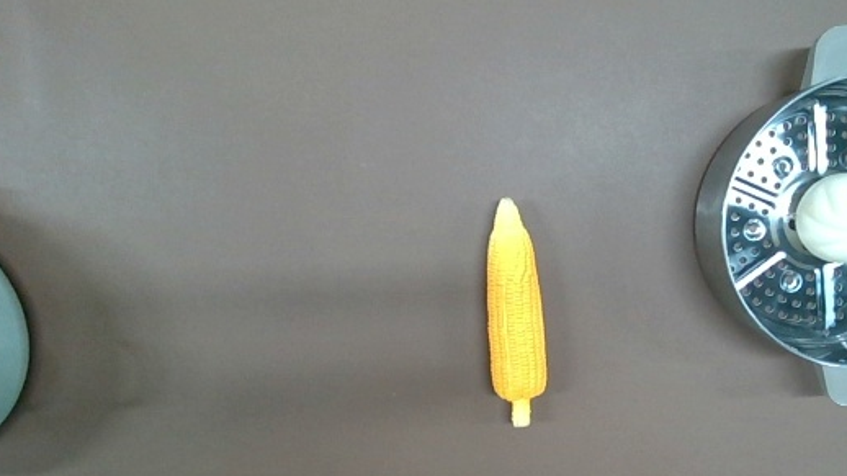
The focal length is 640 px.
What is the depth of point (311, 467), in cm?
62.1
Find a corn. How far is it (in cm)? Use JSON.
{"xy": [512, 285], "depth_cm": 54.5}
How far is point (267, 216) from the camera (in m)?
0.581
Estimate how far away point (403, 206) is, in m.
0.578
